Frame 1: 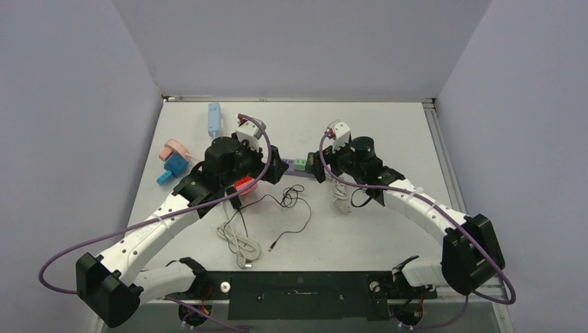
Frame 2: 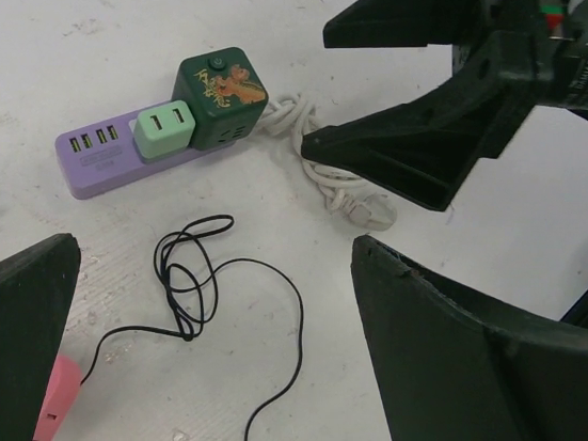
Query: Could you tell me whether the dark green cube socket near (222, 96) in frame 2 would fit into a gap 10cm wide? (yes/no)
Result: Yes
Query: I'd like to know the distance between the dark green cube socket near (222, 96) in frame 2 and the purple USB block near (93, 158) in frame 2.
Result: ~11.4cm
